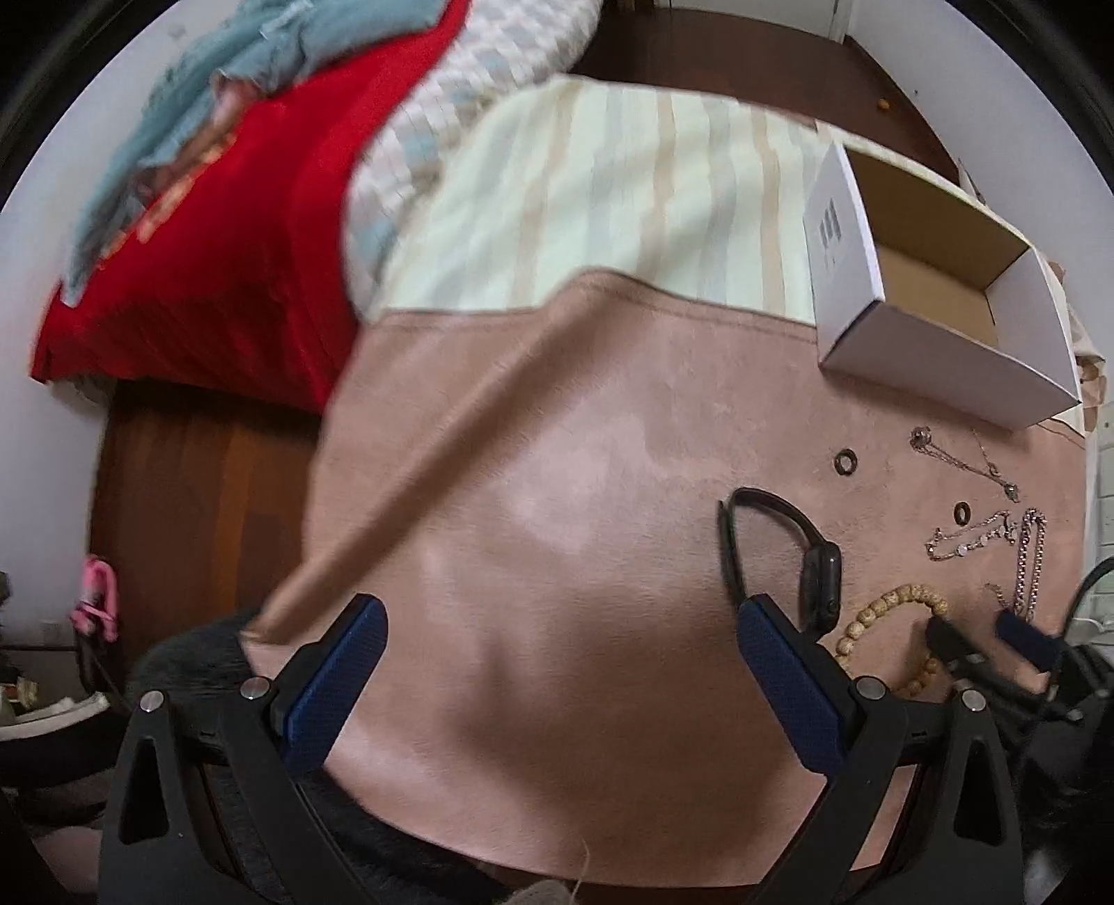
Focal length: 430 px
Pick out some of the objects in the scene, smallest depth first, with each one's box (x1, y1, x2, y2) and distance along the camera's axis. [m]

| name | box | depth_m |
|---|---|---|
| silver necklace | [910, 425, 1020, 503] | 0.169 |
| black ring | [833, 448, 858, 476] | 0.174 |
| striped cloth | [366, 77, 978, 325] | 0.209 |

